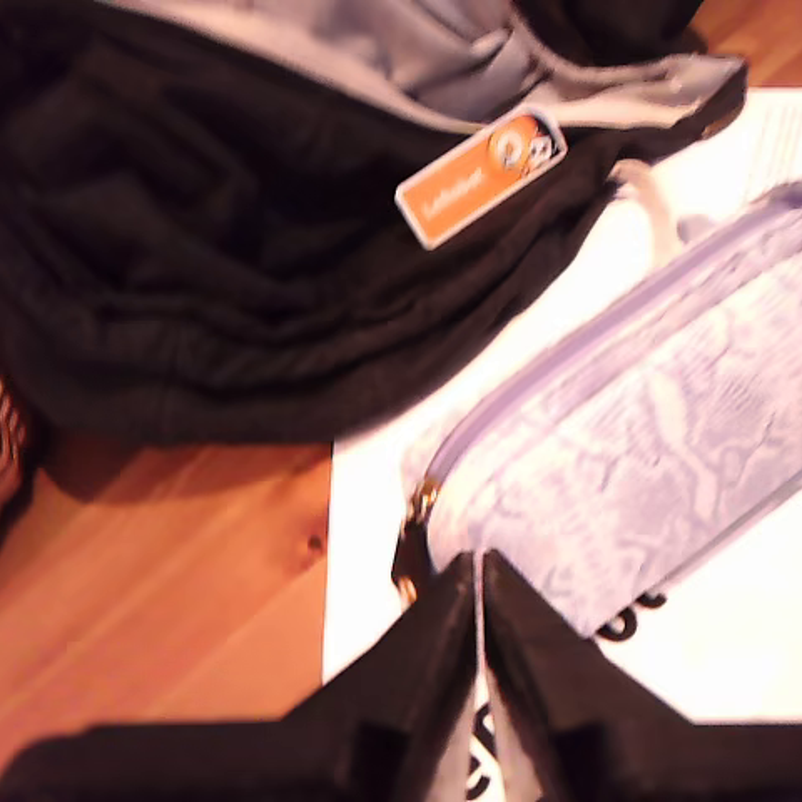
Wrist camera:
- What width must the gripper clear to close on the orange tag @ [453, 191]?
- Approximately 1.4 in
- Not the pixel distance, the real one: how far is the zipper @ [413, 568] from the orange tag @ [453, 191]?
- Approximately 9.4 in
- how far away is the orange tag @ [453, 191] from the camera in this shot
- Approximately 15.9 in
- What's your best estimate of how long the orange tag @ [453, 191] is?
- Approximately 3.9 in
- At what distance from the camera does the zipper @ [413, 568] appear?
- Approximately 9.2 in
